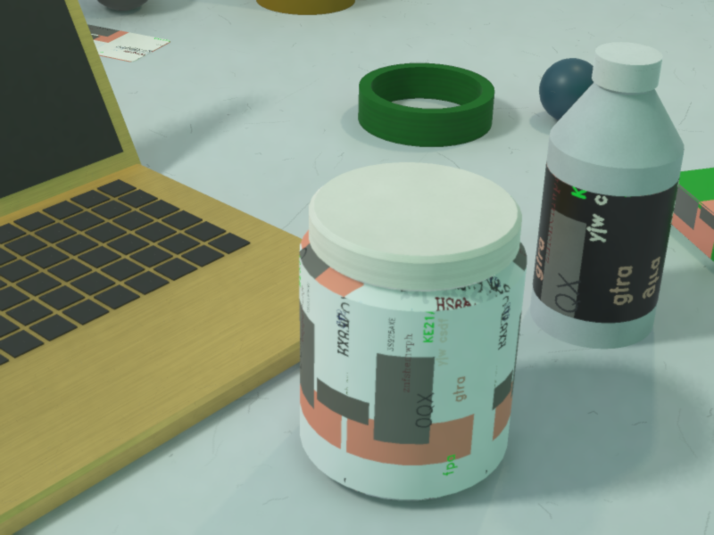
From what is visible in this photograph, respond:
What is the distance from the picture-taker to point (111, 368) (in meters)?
0.536

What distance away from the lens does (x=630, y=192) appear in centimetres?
53.7

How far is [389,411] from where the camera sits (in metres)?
0.452

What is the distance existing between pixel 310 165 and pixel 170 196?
0.106m

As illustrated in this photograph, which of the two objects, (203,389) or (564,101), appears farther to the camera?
(564,101)

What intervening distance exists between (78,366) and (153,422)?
0.056 meters

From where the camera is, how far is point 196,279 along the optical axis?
0.605 m

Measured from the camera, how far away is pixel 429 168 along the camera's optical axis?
487 mm

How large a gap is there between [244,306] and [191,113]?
0.900 ft

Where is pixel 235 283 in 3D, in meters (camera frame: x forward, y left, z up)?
(0.602, 0.062, -0.008)

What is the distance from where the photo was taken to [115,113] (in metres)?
0.715

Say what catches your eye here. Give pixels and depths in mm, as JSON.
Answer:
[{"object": "ball", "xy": [564, 85], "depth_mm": 795}, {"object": "card", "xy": [124, 44], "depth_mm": 936}]

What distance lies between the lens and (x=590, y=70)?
79.9 centimetres

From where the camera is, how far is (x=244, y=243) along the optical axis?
63.7 cm

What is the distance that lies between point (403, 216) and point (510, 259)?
1.69 inches

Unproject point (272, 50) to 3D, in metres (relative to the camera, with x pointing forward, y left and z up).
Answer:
(0.934, 0.066, 0.171)

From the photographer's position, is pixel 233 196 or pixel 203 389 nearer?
pixel 203 389

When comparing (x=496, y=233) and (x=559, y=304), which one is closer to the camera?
(x=496, y=233)
